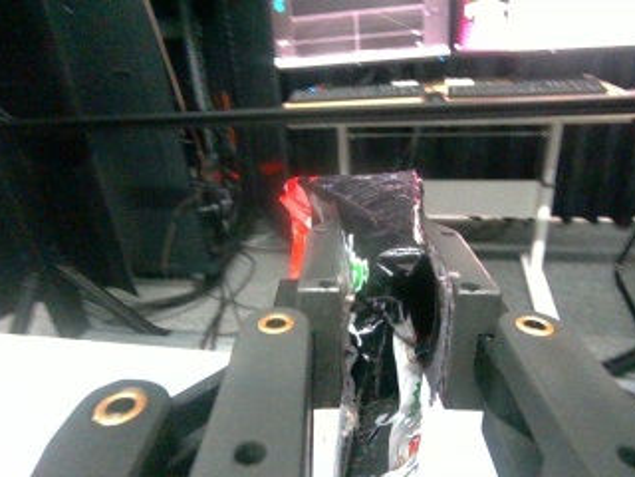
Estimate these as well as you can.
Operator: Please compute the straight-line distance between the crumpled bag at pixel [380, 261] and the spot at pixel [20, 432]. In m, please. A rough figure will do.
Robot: 0.53 meters.
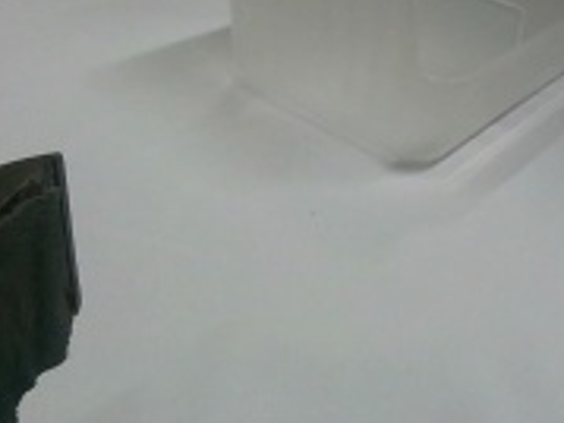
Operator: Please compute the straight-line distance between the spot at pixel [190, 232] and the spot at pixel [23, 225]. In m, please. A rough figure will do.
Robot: 0.19 meters.
